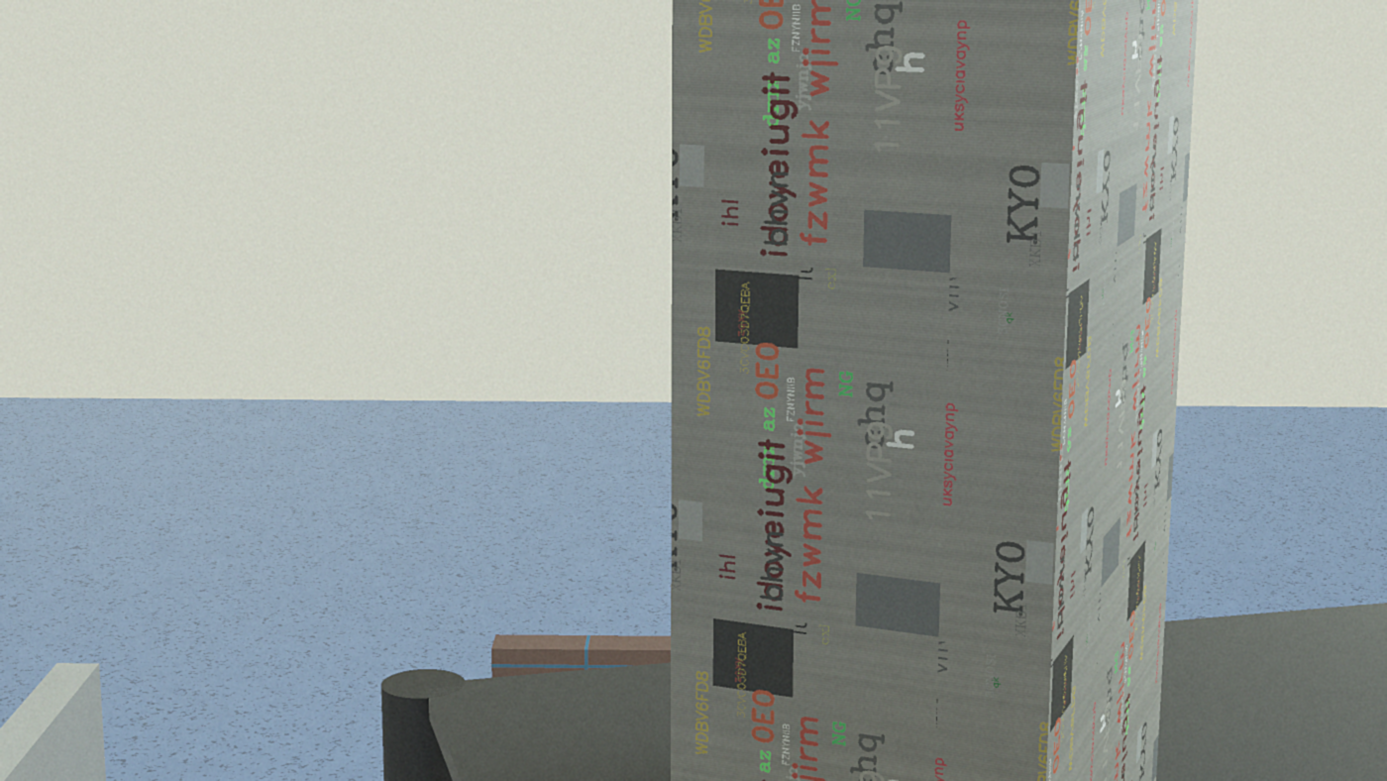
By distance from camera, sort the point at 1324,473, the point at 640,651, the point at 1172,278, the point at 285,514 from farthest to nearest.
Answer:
the point at 1324,473, the point at 285,514, the point at 640,651, the point at 1172,278

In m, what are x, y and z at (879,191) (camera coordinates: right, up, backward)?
(0.029, 0.031, -0.341)

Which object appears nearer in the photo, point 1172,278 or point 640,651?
point 1172,278

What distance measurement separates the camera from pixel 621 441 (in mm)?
4534

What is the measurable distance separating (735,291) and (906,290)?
0.029 m

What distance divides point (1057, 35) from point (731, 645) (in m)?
0.114

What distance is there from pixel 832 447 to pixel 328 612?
3.177 m

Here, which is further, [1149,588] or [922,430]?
[1149,588]

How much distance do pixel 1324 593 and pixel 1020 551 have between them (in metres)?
3.381

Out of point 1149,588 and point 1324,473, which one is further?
point 1324,473

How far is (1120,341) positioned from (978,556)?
5.2 centimetres

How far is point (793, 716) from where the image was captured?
1.197 ft

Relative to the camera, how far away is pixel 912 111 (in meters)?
0.336

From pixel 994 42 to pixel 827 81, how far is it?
0.027 m

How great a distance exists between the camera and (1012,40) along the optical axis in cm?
32.8

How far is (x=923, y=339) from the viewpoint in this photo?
0.343 metres

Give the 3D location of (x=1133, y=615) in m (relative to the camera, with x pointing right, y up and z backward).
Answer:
(0.082, -0.042, -0.408)

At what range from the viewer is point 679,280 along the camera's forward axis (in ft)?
1.170

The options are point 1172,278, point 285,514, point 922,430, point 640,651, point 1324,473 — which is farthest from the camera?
point 1324,473

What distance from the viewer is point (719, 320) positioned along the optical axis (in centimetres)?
35.5

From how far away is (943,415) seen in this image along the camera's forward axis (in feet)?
1.128

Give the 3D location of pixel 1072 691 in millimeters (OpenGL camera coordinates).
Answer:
(63, -50, -363)

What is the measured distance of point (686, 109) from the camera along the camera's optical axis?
350 millimetres
